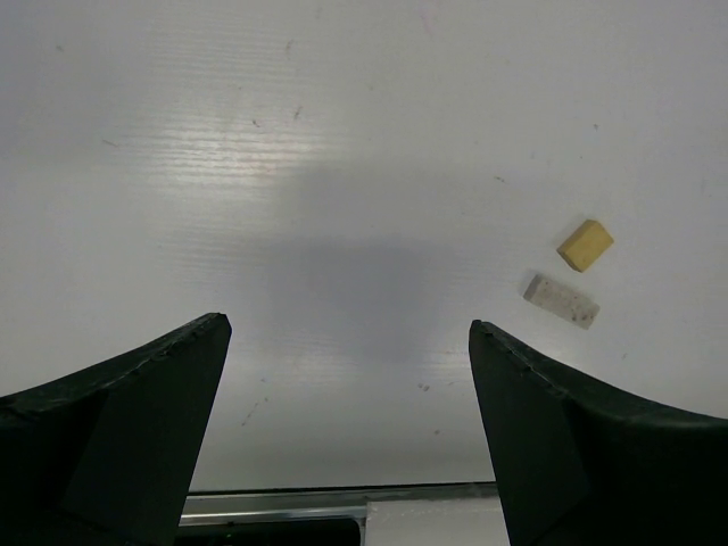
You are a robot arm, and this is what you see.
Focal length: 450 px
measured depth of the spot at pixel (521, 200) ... 12 inches.
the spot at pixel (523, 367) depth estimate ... 4 inches.
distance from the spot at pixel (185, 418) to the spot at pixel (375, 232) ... 8 inches.
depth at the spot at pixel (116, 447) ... 3 inches.
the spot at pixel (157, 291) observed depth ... 12 inches.
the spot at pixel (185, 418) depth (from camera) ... 5 inches.
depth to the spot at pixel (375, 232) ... 12 inches.
